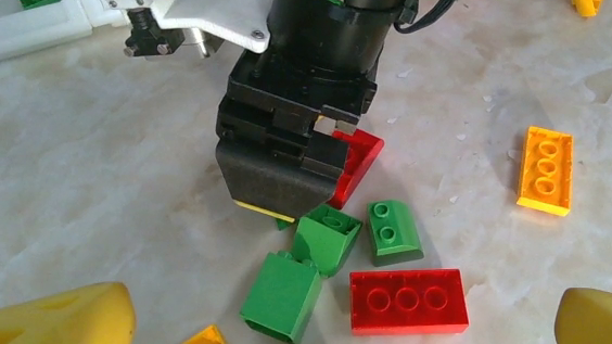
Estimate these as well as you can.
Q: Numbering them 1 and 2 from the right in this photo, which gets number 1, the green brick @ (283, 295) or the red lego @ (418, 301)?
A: The red lego.
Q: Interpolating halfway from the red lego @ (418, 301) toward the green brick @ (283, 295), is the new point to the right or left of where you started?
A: Left.
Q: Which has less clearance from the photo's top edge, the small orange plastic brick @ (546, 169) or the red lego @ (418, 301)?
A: The small orange plastic brick.
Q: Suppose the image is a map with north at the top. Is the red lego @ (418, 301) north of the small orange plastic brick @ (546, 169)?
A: No.
